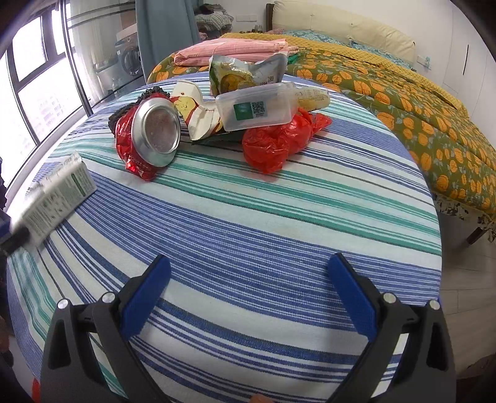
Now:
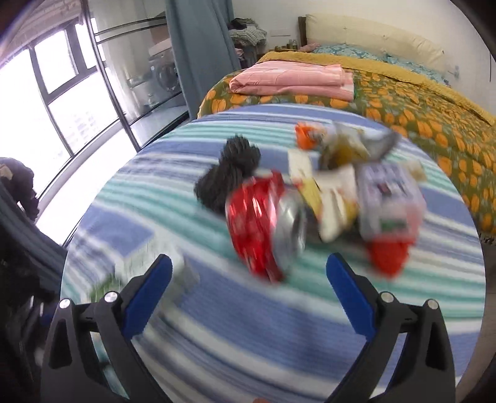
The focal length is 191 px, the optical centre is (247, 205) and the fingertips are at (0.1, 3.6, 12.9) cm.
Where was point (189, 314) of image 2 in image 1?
[80, 214]
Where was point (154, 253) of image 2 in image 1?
[67, 163]
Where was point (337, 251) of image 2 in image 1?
[214, 156]
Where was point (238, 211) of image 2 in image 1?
[122, 124]
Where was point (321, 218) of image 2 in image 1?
[190, 122]
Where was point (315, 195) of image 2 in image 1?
[188, 107]
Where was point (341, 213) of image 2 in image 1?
[213, 120]
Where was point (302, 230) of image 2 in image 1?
[171, 132]
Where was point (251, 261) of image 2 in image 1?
[128, 161]
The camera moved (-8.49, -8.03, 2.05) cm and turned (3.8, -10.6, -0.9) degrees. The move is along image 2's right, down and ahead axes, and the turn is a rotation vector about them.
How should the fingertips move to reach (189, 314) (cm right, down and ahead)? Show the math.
In image 1: (80, 214)
Lens distortion: too large to triangulate
Estimated depth ≈ 14.3 cm
Right of the camera ≈ -5.1 cm
Down from the camera ≈ 9.6 cm
Offset = (right, down, depth) - fingertips = (-5.1, 9.6, 14.3) - (0.1, 3.6, 12.9) = (-5.2, 6.0, 1.4) cm
Between the fingers? no
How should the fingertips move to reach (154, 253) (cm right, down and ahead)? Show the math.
In image 1: (67, 163)
Lens distortion: too large to triangulate
Estimated depth ≈ 14.8 cm
Right of the camera ≈ -8.1 cm
Down from the camera ≈ 4.2 cm
Offset = (right, down, depth) - fingertips = (-8.1, 4.2, 14.8) - (0.1, 3.6, 12.9) = (-8.2, 0.6, 1.9) cm
Between the fingers? no
